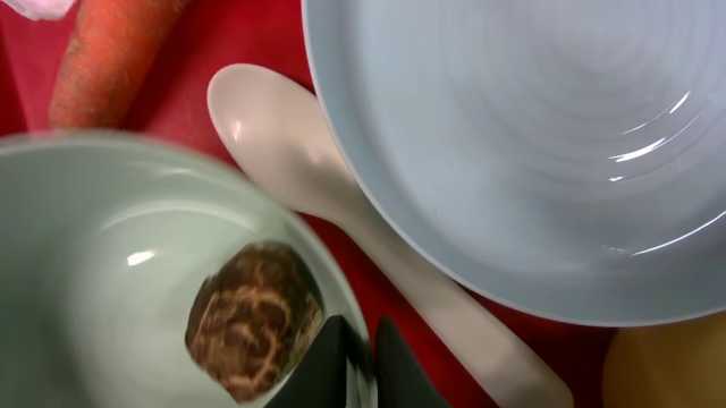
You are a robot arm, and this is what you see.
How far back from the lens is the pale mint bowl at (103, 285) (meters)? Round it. Maybe 0.12 meters.
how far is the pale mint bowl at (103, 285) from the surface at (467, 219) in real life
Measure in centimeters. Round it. Close to 12 centimeters.
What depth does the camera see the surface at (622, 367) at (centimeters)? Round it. Maybe 12 centimeters.
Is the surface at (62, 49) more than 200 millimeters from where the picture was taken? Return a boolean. False
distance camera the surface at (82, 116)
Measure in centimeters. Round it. Close to 10 centimeters.
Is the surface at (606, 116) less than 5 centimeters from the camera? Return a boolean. False
